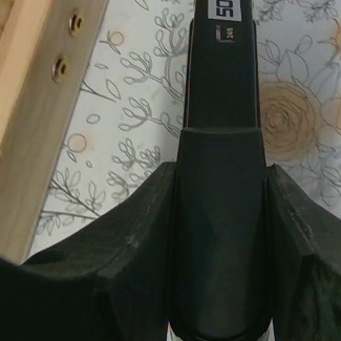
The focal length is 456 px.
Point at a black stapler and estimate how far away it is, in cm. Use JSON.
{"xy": [223, 77], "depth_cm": 15.3}
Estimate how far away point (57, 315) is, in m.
0.045
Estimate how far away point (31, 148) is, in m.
0.186
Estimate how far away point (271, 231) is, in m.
0.099
